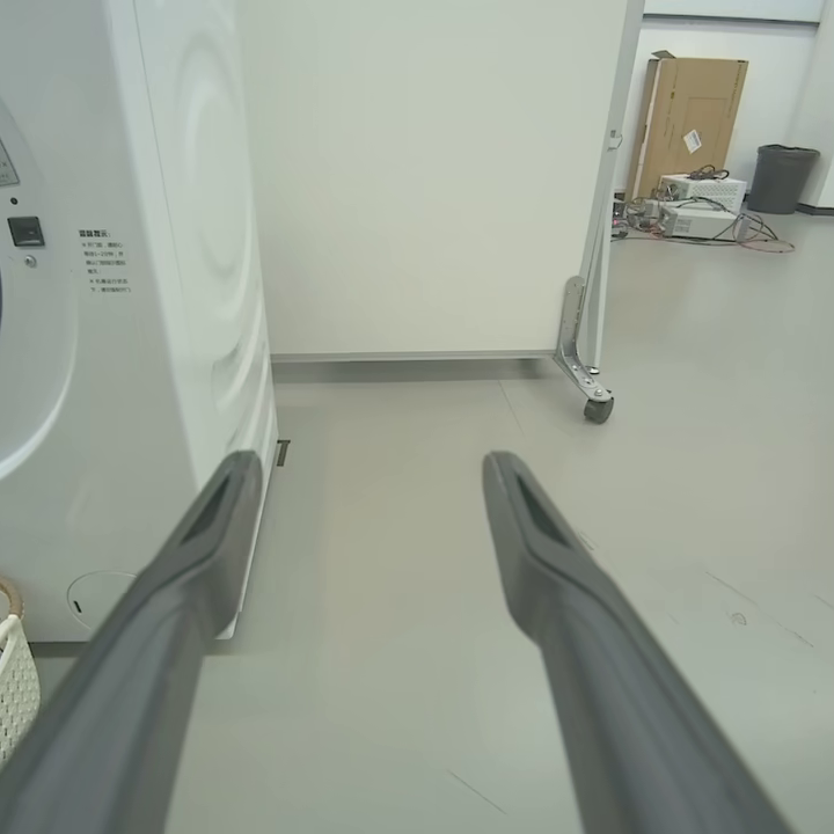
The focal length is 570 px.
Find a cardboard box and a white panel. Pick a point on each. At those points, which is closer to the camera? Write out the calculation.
Cardboard box: at (697, 110), depth ≈ 252.2 cm
White panel: at (419, 174), depth ≈ 96.6 cm
Depths: 96.6 < 252.2
Closer to the camera: white panel
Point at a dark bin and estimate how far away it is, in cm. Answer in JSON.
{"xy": [788, 176], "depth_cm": 244.5}
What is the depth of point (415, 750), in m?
0.548
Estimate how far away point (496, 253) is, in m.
1.042
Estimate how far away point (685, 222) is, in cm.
218.9
